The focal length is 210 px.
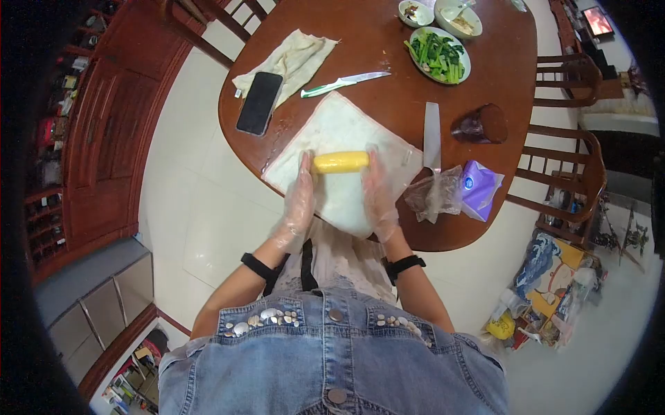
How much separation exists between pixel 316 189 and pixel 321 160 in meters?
0.07

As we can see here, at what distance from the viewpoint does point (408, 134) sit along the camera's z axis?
0.46 metres

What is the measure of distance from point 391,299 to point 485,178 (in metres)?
0.35

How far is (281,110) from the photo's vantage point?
42.6 cm

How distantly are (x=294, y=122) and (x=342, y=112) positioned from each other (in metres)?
0.11

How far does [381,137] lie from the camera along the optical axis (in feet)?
1.47

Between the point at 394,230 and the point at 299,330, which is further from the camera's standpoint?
the point at 394,230

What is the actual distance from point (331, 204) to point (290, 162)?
0.13 meters

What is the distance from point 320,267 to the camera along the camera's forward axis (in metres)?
0.43

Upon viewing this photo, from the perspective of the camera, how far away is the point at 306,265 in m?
0.44

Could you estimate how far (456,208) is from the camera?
437 millimetres

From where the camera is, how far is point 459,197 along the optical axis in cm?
43.7

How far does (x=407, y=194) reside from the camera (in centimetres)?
47.8

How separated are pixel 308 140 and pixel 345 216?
0.613ft

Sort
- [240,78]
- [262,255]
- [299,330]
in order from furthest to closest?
1. [240,78]
2. [262,255]
3. [299,330]

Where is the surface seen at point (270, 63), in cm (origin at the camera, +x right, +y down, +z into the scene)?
(-17.0, -32.4, 38.2)

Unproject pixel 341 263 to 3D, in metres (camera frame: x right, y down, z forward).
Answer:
(-0.008, 0.126, 0.452)

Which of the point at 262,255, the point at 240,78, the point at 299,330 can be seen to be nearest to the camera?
the point at 299,330

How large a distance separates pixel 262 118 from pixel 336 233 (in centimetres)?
37.0

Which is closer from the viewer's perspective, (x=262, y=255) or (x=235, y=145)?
(x=262, y=255)

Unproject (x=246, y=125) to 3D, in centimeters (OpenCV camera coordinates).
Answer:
(-22.3, -18.1, 41.8)

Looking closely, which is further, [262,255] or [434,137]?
[434,137]

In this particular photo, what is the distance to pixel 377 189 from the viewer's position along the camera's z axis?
1.324 ft
